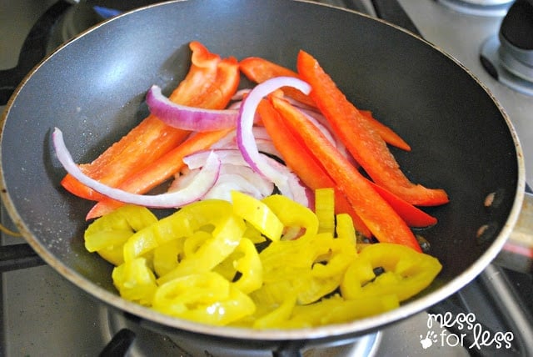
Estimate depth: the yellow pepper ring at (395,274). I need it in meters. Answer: The depth is 0.307 m.
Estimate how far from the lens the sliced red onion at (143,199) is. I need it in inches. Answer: The sliced red onion at (143,199) sits about 13.3 in away.
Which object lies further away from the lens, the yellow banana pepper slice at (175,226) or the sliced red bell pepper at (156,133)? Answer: That's the sliced red bell pepper.
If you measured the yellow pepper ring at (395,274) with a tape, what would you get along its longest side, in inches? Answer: Around 1.5 in, longest side.
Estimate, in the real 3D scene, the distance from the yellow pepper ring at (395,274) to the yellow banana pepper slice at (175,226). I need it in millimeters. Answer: Somewhere around 88 mm.
